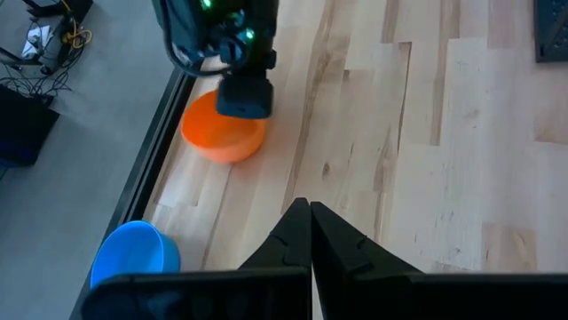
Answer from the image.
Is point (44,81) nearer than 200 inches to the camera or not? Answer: Yep.
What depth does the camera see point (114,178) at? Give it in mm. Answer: 1897 millimeters.
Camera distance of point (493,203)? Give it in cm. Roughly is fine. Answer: 29 centimeters.
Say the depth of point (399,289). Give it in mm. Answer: 41 millimeters.
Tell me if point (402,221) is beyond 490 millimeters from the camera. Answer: Nope.
